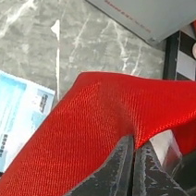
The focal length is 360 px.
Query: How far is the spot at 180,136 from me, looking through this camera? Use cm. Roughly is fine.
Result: 22 cm
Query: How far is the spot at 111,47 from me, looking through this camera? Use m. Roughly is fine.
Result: 0.46 m
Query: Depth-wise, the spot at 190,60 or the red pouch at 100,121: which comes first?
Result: the red pouch at 100,121
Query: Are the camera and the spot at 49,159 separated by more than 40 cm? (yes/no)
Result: no
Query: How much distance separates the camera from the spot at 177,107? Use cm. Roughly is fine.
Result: 15 cm
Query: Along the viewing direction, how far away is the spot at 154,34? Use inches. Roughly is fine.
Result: 19 in
